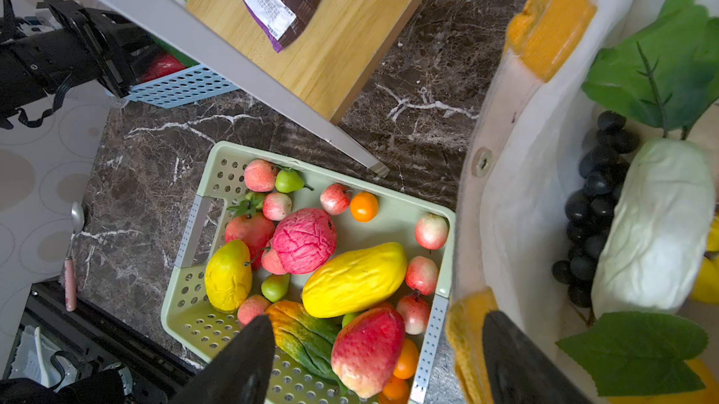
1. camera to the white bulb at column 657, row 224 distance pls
I'd estimate 16.9 centimetres.
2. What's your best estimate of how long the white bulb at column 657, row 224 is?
Roughly 10.3 centimetres at its longest.
